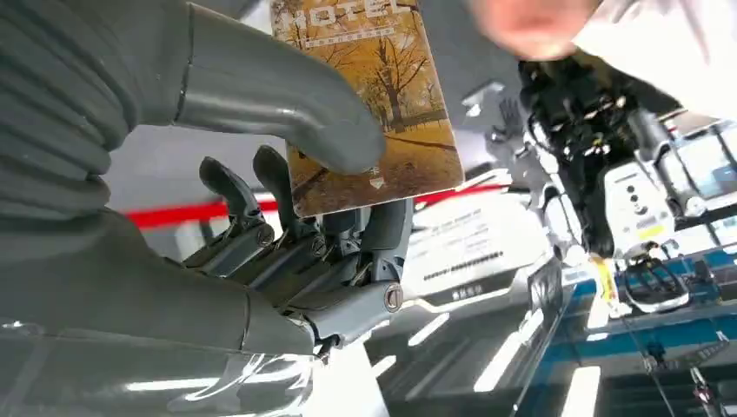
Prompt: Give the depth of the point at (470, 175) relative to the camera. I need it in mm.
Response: approximately 7414 mm

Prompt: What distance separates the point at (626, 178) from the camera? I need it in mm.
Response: approximately 1592 mm

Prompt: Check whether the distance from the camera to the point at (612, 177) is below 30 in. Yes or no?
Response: no

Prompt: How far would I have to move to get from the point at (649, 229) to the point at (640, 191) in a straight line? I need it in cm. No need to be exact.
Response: approximately 16 cm

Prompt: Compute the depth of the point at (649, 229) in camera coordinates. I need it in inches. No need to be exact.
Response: approximately 61 in

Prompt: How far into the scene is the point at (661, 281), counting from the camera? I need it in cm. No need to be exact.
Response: approximately 164 cm

